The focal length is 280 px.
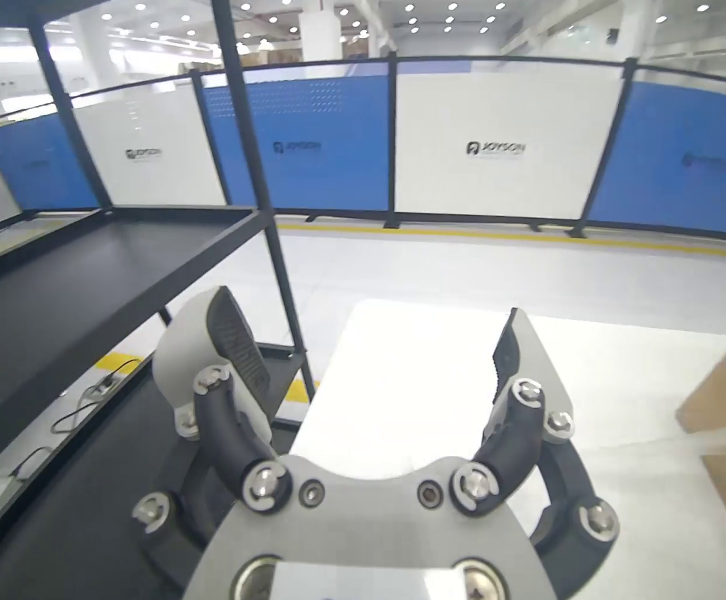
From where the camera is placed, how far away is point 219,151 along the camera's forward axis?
2201 mm

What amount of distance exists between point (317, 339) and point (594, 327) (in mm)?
1080

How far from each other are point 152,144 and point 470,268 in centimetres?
267.9

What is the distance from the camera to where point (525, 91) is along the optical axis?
5.574ft

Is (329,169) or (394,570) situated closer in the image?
(394,570)

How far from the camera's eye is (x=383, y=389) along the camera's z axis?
13.67 inches

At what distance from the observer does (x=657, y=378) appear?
0.33m

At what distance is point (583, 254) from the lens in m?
1.87

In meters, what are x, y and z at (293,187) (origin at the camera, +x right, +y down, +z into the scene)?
(-0.586, -0.944, 2.341)

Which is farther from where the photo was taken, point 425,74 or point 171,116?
point 171,116

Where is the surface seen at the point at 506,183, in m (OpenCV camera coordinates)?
(1.078, -0.877, 2.043)

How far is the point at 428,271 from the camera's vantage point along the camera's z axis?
5.839 ft

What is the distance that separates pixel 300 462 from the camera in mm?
66

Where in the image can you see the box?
[713, 397]

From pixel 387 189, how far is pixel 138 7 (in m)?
3.74

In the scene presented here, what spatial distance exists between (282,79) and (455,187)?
1477mm

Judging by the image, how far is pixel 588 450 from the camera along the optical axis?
26.9 cm

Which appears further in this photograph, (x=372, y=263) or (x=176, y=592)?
(x=372, y=263)
